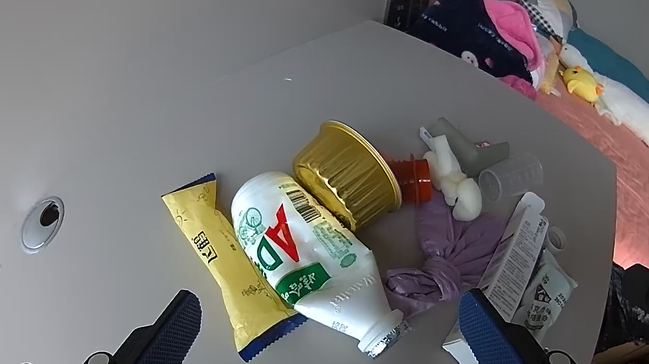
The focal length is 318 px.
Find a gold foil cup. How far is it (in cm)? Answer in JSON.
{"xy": [346, 178], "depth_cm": 18.9}
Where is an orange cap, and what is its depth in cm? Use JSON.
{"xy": [414, 181], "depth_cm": 22.3}
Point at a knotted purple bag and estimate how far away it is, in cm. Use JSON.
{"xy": [443, 254], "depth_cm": 21.2}
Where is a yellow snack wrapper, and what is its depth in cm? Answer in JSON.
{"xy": [227, 260], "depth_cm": 18.6}
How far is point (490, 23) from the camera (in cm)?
48.6
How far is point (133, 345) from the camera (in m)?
0.069
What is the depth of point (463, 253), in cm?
21.5
